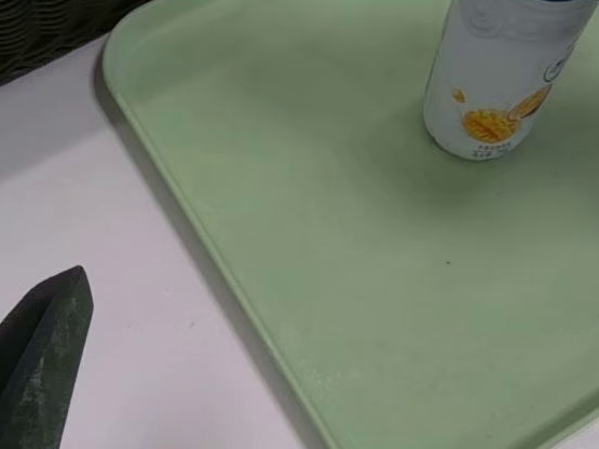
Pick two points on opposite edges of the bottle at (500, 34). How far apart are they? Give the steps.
Actual size ≈ 4.7 cm
Edges: (446, 16), (568, 58)
Apparent size = √((568 − 446)² + (58 − 16)²) = 129 px
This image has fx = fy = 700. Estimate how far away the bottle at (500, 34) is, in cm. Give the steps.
Depth = focal length × actual size ÷ apparent size = 700 × 4.7 ÷ 129 = 25.5 cm
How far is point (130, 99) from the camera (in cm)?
33.2
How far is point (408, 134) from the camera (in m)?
0.326
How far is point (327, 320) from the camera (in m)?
0.298
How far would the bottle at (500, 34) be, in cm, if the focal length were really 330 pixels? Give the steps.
Depth = focal length × actual size ÷ apparent size = 330 × 4.7 ÷ 129 = 12.0 cm
